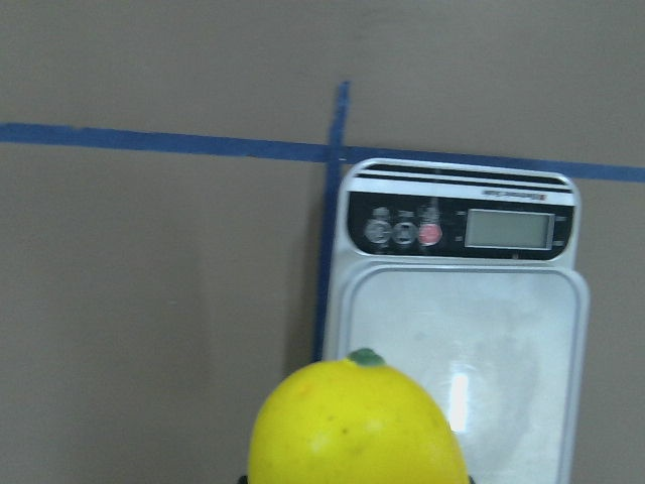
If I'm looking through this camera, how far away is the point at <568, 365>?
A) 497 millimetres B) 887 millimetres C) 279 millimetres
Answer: C)
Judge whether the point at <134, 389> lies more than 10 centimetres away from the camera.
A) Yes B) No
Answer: A)
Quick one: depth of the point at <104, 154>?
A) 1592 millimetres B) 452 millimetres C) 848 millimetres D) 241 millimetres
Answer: D)
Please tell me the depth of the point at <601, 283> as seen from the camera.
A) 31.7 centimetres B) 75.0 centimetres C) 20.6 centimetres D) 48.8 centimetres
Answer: A)
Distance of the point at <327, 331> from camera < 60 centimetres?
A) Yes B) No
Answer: A)
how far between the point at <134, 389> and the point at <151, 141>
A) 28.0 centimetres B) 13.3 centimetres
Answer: B)
